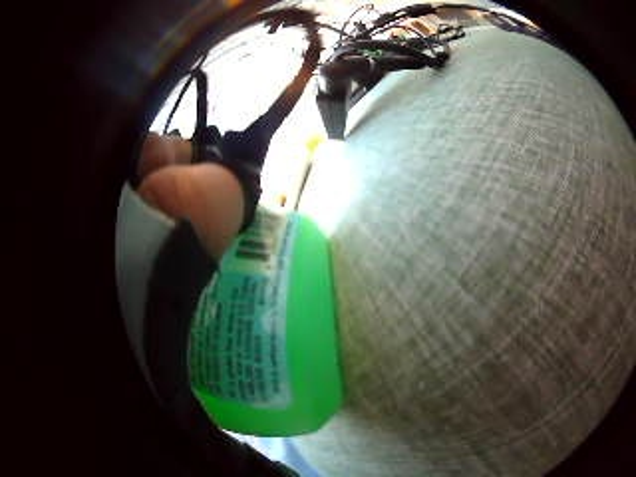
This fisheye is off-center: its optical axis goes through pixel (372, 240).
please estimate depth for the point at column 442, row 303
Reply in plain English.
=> Roughly 3.4 centimeters.
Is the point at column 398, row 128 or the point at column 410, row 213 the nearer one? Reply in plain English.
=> The point at column 410, row 213 is nearer the lens.
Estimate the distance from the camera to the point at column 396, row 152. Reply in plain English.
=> About 6.6 centimeters.
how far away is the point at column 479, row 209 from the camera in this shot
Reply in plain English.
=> Somewhere near 3.2 centimeters.
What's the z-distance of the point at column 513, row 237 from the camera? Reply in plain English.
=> 2.5 centimeters.
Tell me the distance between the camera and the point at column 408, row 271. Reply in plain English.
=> Roughly 4.5 centimeters from the viewpoint.
